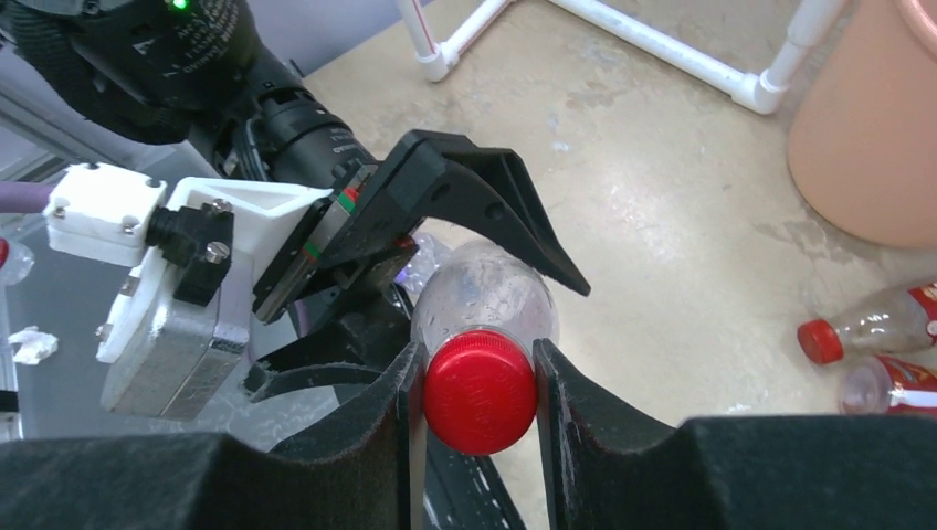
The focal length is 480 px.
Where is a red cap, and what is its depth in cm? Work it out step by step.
Pixel: (480, 387)
Opposite edges: (480, 330), (480, 454)
Size in the image = 454 - 330 = 124 px
True size ≈ 3.3 cm
Depth = focal length * true size / size in the image = 480 * 3.3 / 124 = 12.8 cm
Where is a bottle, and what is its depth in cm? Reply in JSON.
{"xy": [890, 325], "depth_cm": 41.6}
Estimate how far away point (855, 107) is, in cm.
38.0
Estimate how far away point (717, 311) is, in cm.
48.5
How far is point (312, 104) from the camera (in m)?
0.211
